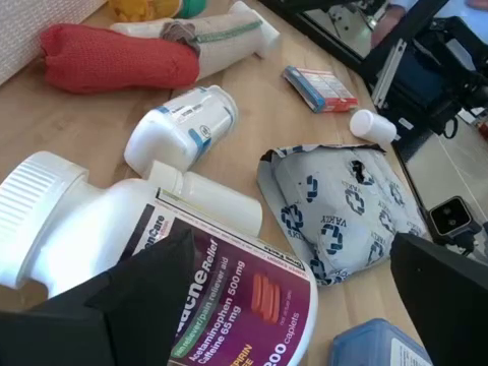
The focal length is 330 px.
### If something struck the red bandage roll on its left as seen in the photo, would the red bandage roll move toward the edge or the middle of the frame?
the middle

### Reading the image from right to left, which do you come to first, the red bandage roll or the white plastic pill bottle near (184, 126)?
the white plastic pill bottle

